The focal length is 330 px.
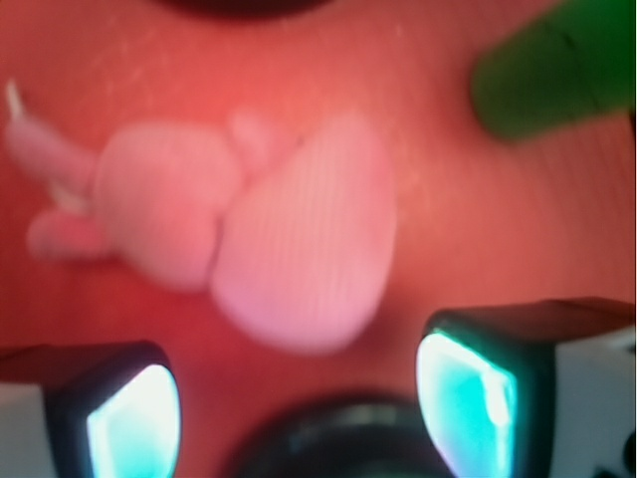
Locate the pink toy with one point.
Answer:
[248, 234]

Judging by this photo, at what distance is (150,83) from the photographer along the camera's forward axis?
0.343ft

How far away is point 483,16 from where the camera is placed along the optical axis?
4.38 inches

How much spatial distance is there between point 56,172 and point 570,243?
0.607 ft

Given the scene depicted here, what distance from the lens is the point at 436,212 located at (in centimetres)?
11.4

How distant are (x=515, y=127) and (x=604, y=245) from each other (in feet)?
0.213

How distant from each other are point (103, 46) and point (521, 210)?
0.157 m

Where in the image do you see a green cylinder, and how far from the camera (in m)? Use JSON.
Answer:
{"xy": [556, 70], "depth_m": 0.079}

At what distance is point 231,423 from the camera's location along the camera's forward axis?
0.109 meters

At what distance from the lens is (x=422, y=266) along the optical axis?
4.47 inches

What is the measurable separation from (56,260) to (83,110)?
50mm

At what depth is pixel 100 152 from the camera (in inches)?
4.06

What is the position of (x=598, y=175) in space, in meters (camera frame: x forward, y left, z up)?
(0.118, -0.116, 0.027)

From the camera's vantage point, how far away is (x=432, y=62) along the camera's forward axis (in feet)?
0.366

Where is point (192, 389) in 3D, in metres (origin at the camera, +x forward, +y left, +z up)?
(0.108, 0.037, -0.049)

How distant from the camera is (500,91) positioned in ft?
0.328
